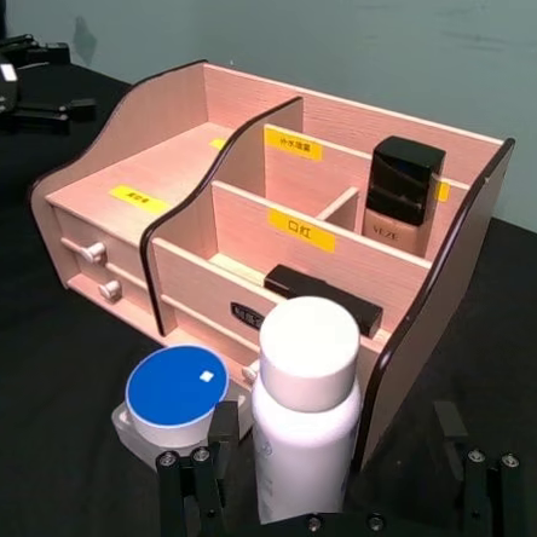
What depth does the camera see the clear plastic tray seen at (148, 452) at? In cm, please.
Roughly 25.3cm from the viewpoint.

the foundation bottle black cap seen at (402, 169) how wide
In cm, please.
Something like 3.6cm.

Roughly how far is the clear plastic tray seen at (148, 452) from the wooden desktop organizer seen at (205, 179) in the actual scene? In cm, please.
I'd say 17.2cm.

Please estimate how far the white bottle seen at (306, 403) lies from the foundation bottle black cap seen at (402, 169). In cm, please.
It's about 15.7cm.

